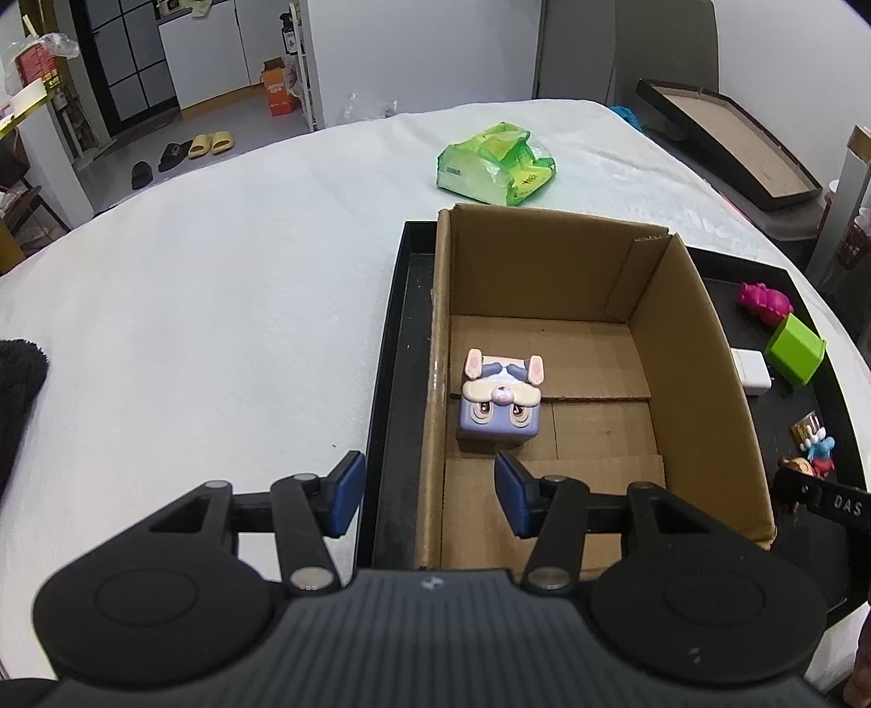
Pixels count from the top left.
Q1. Tell me whether the cardboard box seen at (642,394) is left or right of the purple bunny cube seen at (500,404) in the image.
A1. right

Q2. Measured against the green packet, does the cardboard box seen at (642,394) sit left or right in the frame?
A2. right

Q3. Is the 7 centimeters opening of the gripper too small for the purple bunny cube seen at (500,404)?
A3. no

Q4. Image question: is the green packet up or down from the purple bunny cube seen at (500,404)?
A4. up

Q5. Which way, closer to the camera or farther from it, must the green packet be carried to arrive at the cardboard box seen at (642,394)?
A5. closer

Q6. The purple bunny cube seen at (500,404) is the target. Does the green packet need to go farther from the camera or closer to it to reach it? Answer with one word.
A6. closer

